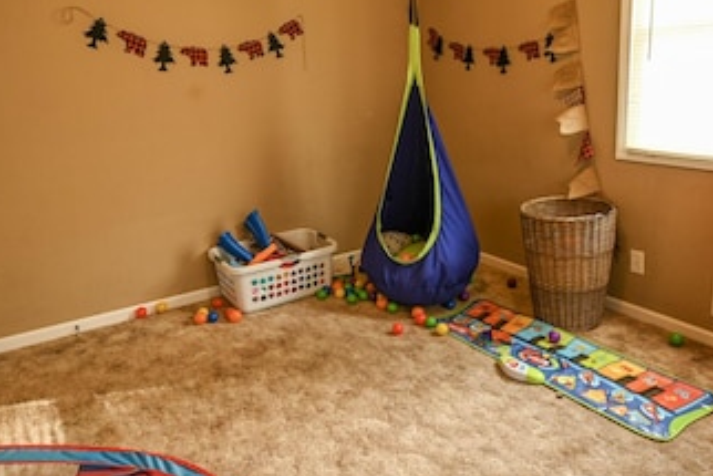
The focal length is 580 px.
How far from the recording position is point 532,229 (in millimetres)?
2655

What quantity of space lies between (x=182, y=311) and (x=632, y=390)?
7.36ft

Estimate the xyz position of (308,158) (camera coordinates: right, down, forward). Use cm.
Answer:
(-28, -50, 355)

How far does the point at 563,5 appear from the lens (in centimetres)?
274

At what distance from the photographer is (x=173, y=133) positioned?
3103mm

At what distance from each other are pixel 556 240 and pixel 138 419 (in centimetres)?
185

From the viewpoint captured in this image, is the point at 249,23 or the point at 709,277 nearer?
the point at 709,277

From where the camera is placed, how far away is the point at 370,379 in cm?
244

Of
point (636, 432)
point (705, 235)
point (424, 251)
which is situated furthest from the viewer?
point (424, 251)

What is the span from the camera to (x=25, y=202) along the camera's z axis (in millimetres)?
2843

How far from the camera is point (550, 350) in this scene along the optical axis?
8.31 feet

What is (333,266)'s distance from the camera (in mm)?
3682

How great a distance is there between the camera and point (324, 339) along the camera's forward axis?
2.80 meters

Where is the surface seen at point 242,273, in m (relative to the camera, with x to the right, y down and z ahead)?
(-0.57, 0.17, 3.06)

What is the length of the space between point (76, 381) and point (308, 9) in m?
2.25

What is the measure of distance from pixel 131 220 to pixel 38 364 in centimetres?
78

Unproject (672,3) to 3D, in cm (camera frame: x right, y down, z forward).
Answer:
(136, -101, 233)

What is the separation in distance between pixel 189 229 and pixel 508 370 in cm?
186

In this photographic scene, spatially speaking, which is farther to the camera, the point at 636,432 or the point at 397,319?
the point at 397,319

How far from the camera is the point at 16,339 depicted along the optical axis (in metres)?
2.93

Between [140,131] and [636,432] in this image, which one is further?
[140,131]

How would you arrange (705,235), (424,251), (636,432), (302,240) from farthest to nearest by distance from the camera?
(302,240)
(424,251)
(705,235)
(636,432)

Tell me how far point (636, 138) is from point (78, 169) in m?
2.68
